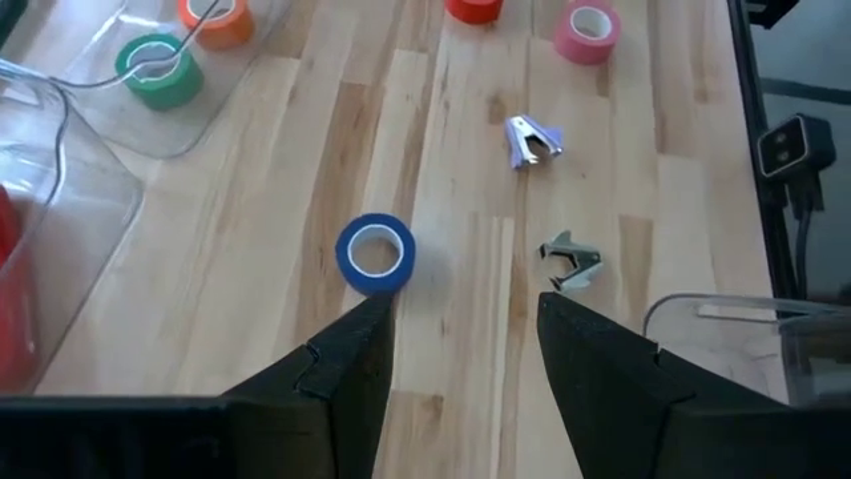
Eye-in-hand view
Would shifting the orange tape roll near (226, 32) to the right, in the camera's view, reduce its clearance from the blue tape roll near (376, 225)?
Yes
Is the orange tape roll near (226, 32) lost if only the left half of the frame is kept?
No
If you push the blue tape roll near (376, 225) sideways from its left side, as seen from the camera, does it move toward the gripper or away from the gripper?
Toward the gripper
